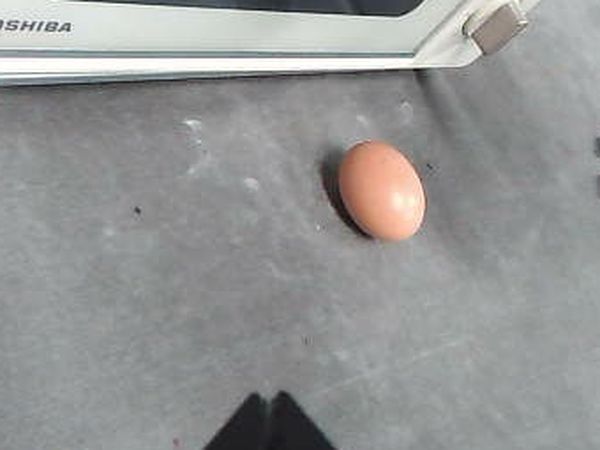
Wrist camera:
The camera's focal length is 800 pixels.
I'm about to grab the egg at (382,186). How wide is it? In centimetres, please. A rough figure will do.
5 cm
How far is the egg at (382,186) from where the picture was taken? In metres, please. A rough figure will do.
0.44 m
